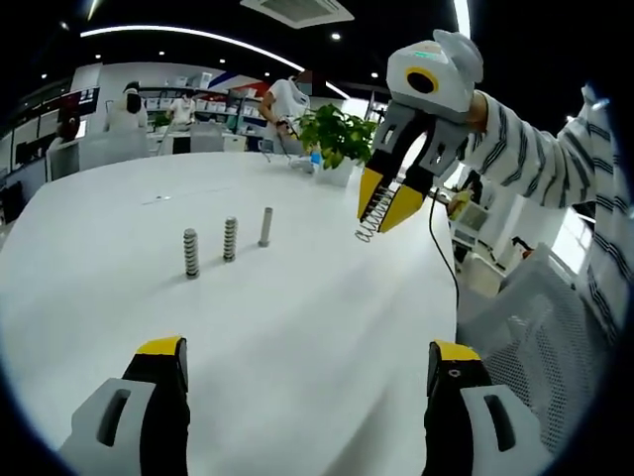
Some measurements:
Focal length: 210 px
- the point at [293, 251]/the point at [279, 227] farther from lens: The point at [279, 227].
- more distant: the point at [479, 223] or the point at [153, 250]: The point at [479, 223].
- the point at [177, 291] or the point at [185, 211] nearer camera: The point at [177, 291].
- the point at [332, 83] depth value: 444 cm.
- Distance (the point at [279, 227], the point at [177, 291]): 22 cm.
